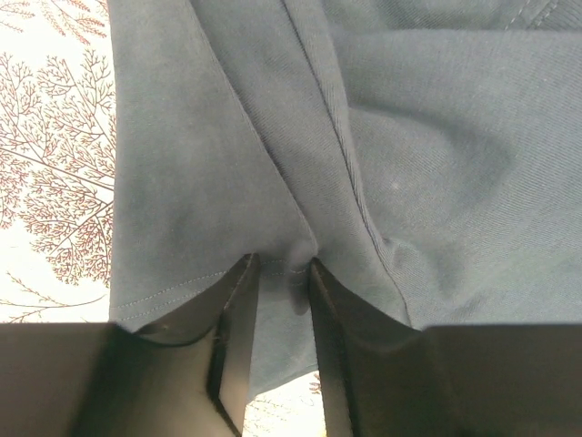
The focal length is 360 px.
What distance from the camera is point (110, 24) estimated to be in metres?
0.127

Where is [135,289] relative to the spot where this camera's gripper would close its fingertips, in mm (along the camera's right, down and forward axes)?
(-70, 14, 20)

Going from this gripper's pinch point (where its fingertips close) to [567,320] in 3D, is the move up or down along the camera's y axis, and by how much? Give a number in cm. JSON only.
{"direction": "down", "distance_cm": 2.4}

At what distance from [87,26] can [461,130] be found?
13.5 centimetres

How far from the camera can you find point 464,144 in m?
0.114

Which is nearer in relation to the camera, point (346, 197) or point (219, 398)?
point (219, 398)

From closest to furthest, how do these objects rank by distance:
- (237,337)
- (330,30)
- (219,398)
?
(219,398)
(237,337)
(330,30)

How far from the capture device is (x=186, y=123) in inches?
5.35

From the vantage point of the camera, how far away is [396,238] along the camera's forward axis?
138mm

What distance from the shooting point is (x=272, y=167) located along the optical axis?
13.4cm

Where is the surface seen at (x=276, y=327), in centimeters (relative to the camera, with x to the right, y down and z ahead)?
(-0.3, 4.9, 16.6)

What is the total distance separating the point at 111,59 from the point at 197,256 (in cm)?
8.5

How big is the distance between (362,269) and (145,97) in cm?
10.8

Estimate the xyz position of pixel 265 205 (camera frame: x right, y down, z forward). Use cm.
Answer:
(-0.7, -0.7, 14.1)

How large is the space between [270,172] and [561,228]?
0.107m

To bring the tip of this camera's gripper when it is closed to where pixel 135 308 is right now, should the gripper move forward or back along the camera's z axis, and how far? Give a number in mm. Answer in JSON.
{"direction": "forward", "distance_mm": 24}

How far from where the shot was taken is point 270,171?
0.444 feet

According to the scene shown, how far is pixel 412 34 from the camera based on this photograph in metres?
0.108

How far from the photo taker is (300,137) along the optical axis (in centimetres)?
12.7

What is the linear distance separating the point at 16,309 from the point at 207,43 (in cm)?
16.5

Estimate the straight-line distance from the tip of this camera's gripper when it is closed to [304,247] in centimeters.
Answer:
1.3

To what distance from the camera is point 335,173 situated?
0.129m

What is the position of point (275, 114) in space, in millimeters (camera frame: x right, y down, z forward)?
(-3, -38, 126)

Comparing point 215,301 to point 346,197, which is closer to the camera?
point 215,301

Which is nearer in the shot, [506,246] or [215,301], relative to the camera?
[215,301]

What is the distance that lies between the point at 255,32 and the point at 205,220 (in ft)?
0.245

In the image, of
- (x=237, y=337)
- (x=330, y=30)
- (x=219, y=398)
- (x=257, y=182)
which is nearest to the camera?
(x=219, y=398)
